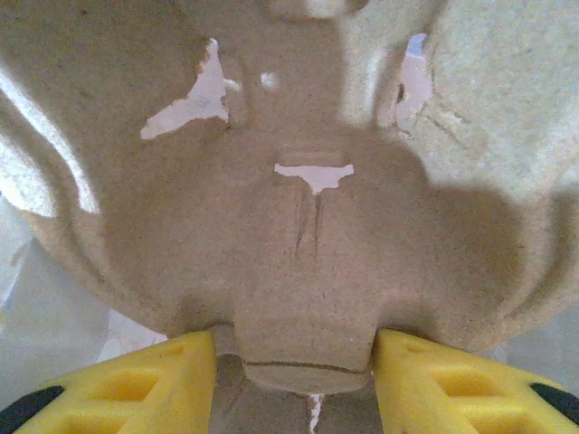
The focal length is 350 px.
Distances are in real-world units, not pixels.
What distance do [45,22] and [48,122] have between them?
1.7cm

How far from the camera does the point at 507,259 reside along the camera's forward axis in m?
0.076

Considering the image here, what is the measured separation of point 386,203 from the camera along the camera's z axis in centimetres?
10.0

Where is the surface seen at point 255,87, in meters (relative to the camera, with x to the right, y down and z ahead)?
(-0.011, -0.039, 0.107)

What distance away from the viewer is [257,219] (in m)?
0.101

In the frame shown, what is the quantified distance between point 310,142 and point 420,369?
0.073 m

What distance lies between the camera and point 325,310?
0.085 m

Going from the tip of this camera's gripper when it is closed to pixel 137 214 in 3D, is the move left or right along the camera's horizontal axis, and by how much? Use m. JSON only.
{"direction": "left", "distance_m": 0.040}

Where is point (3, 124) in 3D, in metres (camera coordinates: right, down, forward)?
(-0.052, -0.016, 0.063)

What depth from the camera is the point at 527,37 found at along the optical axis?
0.206 ft

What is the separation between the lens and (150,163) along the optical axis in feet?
0.291

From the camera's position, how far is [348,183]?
109 mm

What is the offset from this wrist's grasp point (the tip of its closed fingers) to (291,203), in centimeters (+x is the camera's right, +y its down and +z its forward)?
(-0.1, -3.8, 0.7)

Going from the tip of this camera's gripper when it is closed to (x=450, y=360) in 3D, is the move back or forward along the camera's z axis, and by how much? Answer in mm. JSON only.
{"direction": "back", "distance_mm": 21}

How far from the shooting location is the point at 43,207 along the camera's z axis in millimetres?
73

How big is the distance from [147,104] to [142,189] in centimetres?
2.1

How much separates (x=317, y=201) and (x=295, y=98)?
0.034m

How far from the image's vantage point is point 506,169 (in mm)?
71

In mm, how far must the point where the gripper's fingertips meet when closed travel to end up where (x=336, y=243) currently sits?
30

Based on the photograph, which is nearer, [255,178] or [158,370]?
[158,370]

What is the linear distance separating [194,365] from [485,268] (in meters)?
0.068

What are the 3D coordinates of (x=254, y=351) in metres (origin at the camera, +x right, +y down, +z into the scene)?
(-0.010, 0.034, 0.088)

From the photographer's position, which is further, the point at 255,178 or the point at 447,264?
the point at 255,178

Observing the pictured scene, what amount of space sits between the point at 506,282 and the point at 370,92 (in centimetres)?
6.3
